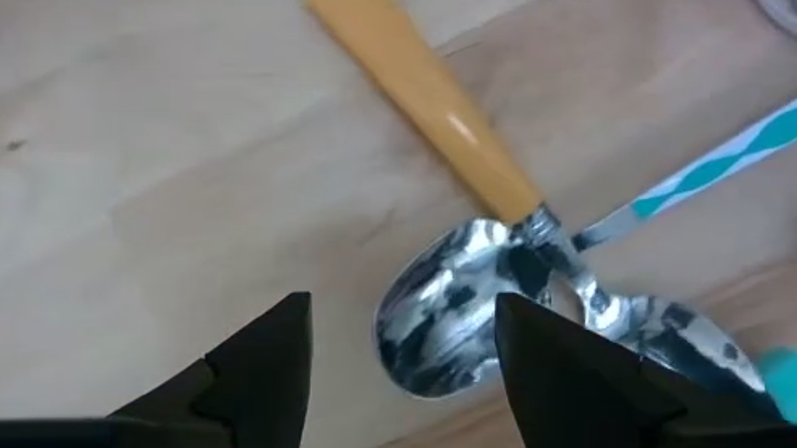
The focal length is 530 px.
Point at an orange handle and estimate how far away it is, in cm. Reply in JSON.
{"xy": [353, 2], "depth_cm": 15.5}
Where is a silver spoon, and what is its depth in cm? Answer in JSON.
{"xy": [671, 333], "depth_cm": 15.1}
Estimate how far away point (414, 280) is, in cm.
14.7
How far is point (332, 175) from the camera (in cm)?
15.6
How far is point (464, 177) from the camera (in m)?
0.153
